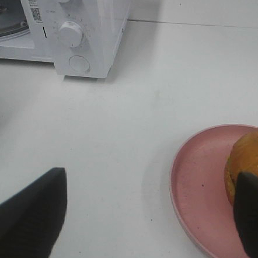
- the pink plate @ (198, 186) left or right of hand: right
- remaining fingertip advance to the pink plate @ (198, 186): 9 inches
